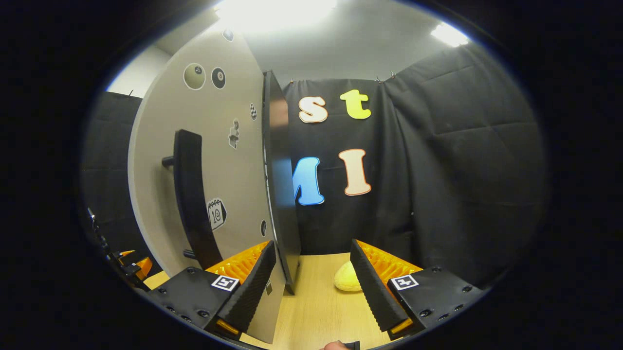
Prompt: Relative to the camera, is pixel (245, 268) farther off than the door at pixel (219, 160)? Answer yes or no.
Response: No.

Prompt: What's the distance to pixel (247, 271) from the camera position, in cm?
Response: Close to 8 cm.

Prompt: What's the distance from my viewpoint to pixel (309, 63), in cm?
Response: 93 cm or so.

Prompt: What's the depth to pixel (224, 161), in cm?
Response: Depth: 20 cm.

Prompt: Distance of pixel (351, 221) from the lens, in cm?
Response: Its depth is about 77 cm.

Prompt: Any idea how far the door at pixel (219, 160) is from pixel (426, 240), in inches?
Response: Close to 36 in.

